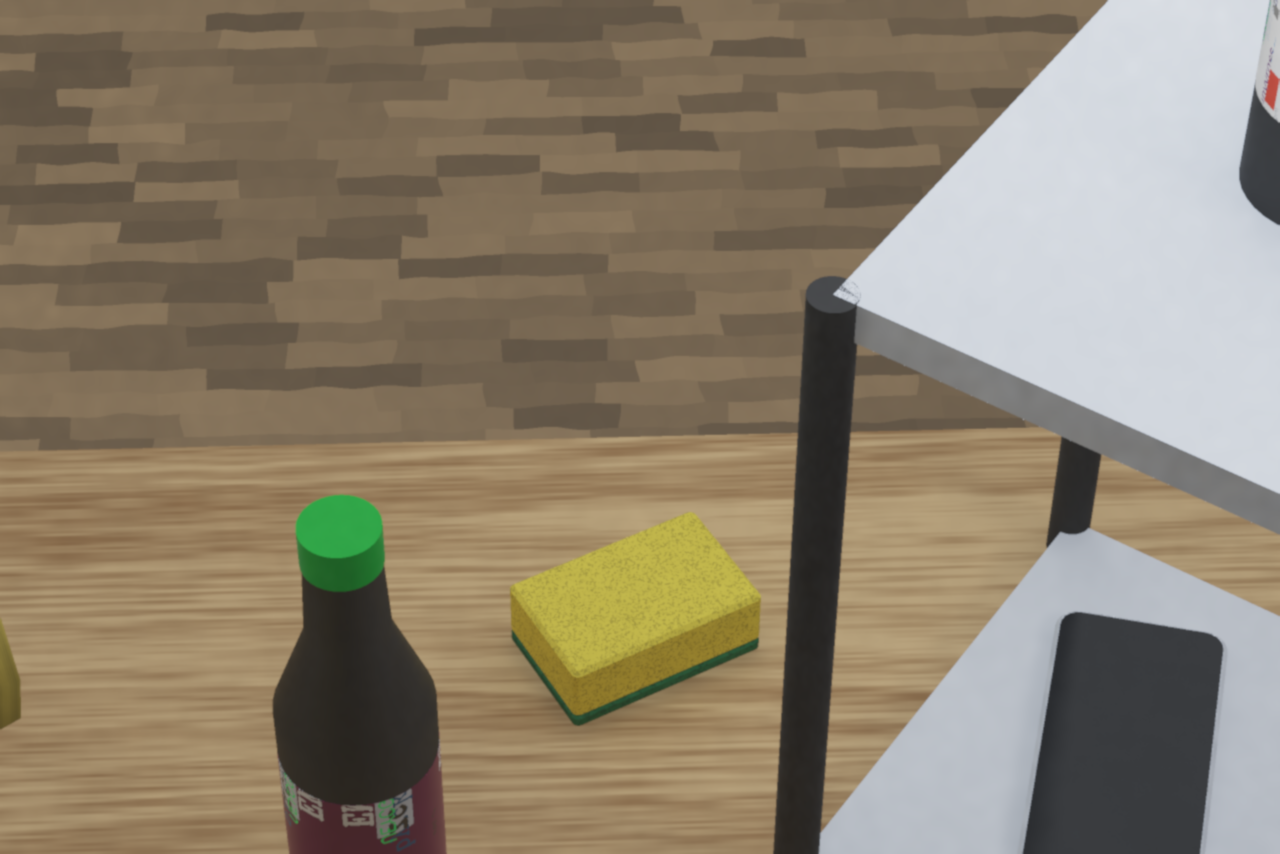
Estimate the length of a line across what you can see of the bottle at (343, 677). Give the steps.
Physical span: about 5.3 cm
Edge pixels: (279, 681), (428, 672)
Span in the image = sqrt((428 - 279)^2 + (681 - 672)^2) = 149 px
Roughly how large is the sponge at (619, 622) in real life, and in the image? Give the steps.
Physical span: about 9.7 cm
Edge pixels: (529, 662), (740, 571)
Span in the image = sqrt((740 - 529)^2 + (662 - 571)^2) = 230 px
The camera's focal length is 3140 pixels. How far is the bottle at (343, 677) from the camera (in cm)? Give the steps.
Distance = focal length * physical span / span in the image = 3140 * 5.3 / 149 = 111.7 cm
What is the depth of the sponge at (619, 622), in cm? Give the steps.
Distance = focal length * physical span / span in the image = 3140 * 9.7 / 230 = 132.4 cm
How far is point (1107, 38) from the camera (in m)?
1.124
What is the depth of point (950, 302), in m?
1.024
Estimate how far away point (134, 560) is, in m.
1.380
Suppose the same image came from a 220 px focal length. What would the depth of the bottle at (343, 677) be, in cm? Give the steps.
Distance = focal length * physical span / span in the image = 220 * 5.3 / 149 = 7.8 cm
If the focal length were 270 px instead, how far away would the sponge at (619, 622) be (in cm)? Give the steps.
Distance = focal length * physical span / span in the image = 270 * 9.7 / 230 = 11.4 cm
